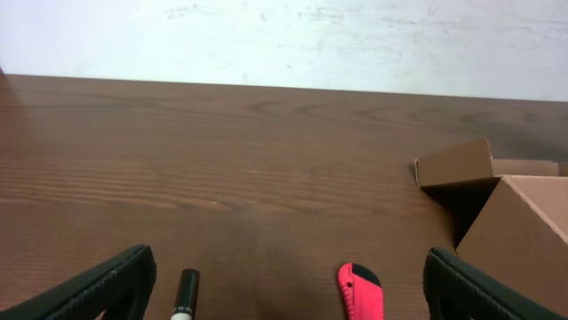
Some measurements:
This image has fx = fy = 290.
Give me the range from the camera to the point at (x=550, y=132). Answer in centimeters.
51.3
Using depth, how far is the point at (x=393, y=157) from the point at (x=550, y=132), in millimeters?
335
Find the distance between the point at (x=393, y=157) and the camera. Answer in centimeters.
42.1
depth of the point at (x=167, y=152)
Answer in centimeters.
39.7
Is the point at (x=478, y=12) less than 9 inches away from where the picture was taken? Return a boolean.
False
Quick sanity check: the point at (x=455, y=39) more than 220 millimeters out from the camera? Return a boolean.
True
